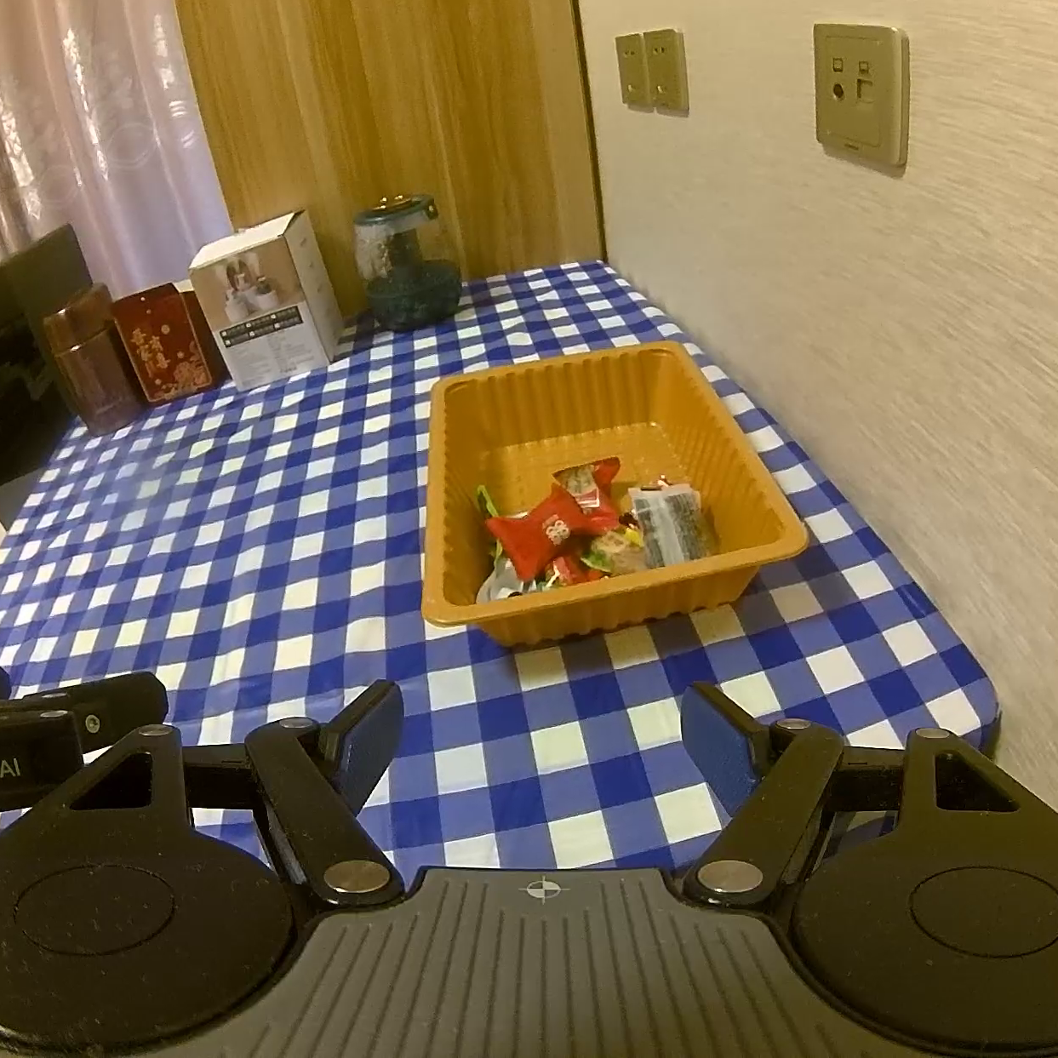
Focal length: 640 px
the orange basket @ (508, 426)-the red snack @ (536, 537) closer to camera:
red snack
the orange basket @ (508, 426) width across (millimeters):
217
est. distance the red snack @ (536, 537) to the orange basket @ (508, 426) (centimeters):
16.7
